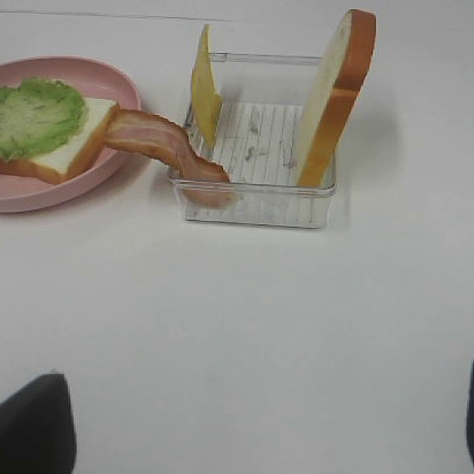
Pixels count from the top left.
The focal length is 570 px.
The remaining forward travel before the fingers are even with the orange crust seen at (x=359, y=52) is 32.5 cm.
Before approaching the orange crust seen at (x=359, y=52), the arm must first move 7.5 cm right and 6.1 cm up.
